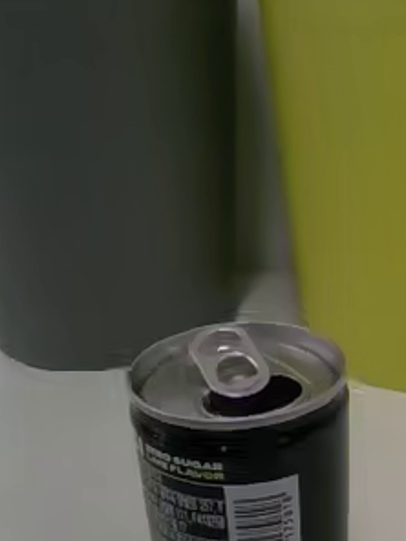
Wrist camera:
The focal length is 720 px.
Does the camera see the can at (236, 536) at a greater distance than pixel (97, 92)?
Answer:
No
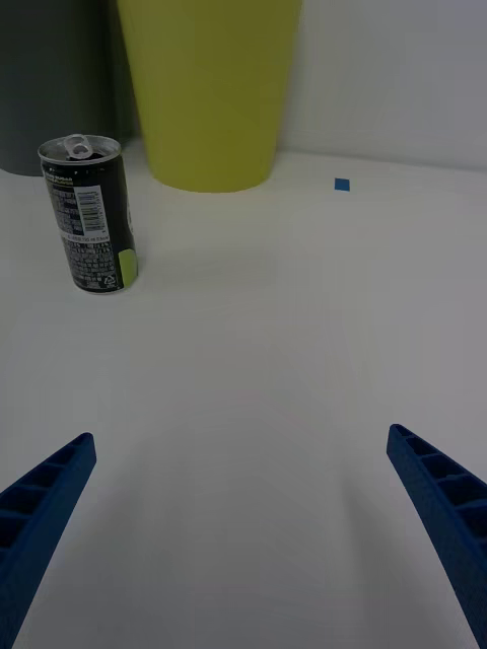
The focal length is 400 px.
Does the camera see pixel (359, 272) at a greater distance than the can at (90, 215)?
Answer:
Yes
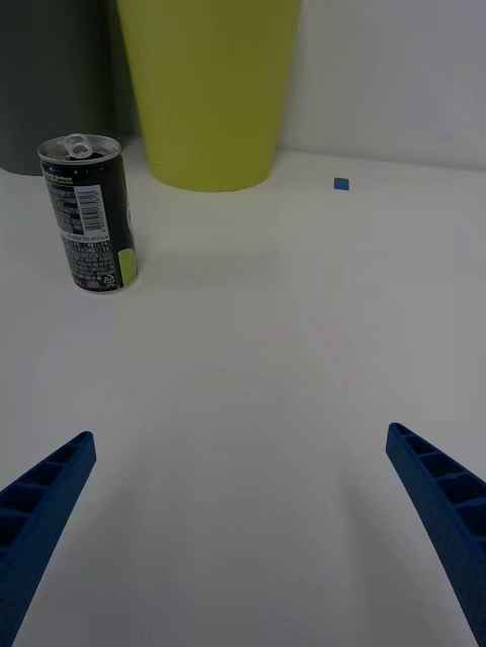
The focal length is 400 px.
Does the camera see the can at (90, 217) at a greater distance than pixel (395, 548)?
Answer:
Yes
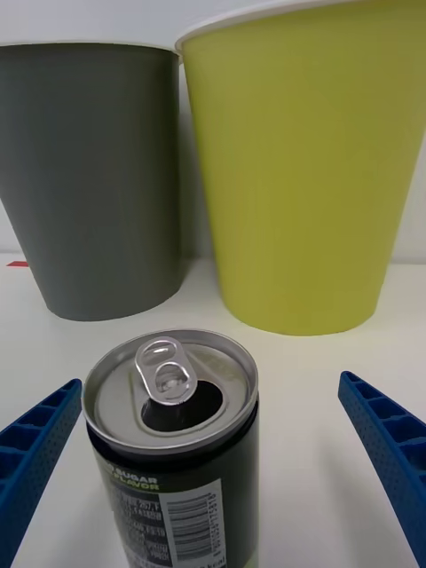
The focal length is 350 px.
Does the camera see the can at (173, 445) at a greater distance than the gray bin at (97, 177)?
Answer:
No
